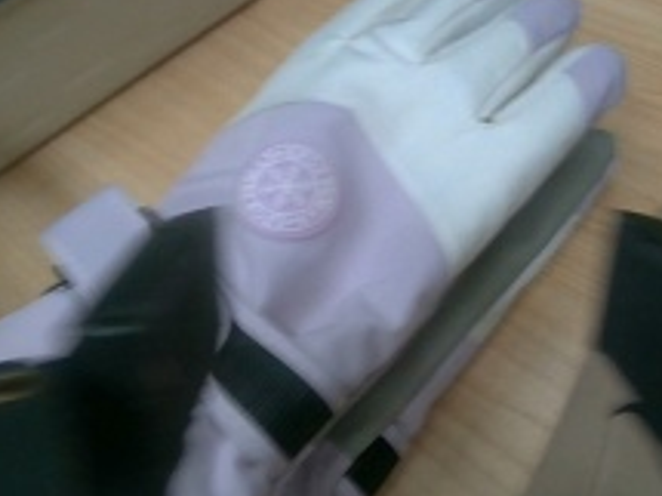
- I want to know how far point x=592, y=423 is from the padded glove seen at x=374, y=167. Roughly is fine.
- Roughly 0.10 m.
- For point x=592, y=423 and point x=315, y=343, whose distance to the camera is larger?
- Probably point x=592, y=423.
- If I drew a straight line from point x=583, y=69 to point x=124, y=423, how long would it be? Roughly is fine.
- Somewhere around 0.18 m.
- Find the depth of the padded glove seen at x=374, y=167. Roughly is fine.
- It's 0.19 m away.
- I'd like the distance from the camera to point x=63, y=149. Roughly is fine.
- That's 0.33 m.
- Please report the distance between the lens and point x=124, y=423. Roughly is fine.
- The depth is 0.07 m.
